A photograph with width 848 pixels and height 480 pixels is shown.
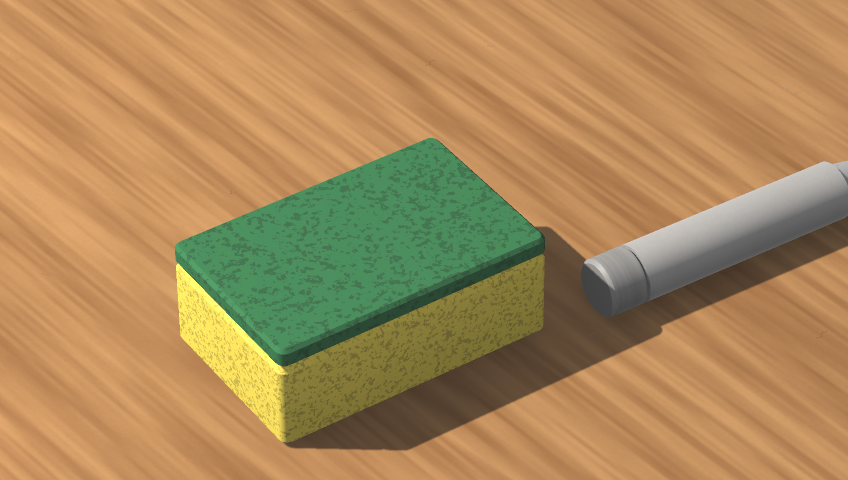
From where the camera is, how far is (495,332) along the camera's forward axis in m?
0.986

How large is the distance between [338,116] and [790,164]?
0.444ft

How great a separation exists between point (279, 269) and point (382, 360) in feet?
0.121

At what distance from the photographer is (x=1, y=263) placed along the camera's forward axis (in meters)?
1.024

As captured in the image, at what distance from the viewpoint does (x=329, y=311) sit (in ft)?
3.129

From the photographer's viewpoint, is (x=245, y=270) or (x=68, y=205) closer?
(x=245, y=270)

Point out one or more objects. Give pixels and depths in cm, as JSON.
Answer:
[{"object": "sponge", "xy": [360, 288], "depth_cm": 96.1}]

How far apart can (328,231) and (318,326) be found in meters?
0.040

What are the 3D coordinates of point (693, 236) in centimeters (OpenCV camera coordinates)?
(7.5, -0.1, 100.5)

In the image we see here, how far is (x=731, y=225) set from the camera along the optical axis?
1009 millimetres

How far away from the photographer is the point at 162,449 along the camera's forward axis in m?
0.963

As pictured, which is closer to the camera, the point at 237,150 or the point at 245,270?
the point at 245,270

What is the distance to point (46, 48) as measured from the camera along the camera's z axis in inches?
43.45

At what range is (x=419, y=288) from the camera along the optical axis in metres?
0.961

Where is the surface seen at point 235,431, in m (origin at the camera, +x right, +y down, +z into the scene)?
(-0.051, 0.051, 0.968)

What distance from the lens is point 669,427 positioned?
968mm

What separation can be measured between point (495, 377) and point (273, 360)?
71 mm
